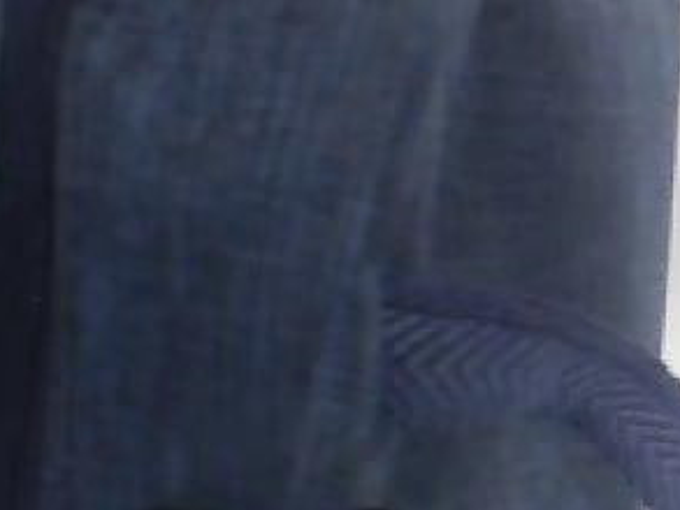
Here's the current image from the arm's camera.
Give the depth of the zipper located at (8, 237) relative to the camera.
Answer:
Depth: 11.2 centimetres.
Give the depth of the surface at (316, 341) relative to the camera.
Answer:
Depth: 10.8 centimetres.
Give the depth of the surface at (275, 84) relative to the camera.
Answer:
Depth: 11.2 centimetres.
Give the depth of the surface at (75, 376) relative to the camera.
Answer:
Depth: 11.0 centimetres.
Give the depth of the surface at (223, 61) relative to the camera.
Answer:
Depth: 11.1 centimetres.
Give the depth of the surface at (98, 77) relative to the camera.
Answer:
Depth: 11.0 centimetres.
